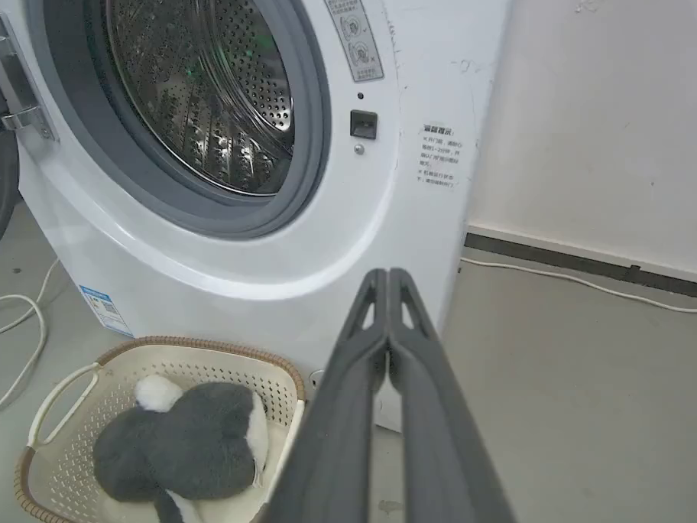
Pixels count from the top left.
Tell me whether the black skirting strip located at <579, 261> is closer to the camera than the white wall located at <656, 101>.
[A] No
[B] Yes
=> A
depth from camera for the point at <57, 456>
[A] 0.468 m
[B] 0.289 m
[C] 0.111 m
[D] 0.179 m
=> A
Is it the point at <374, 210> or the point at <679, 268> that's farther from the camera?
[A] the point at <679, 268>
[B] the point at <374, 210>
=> A
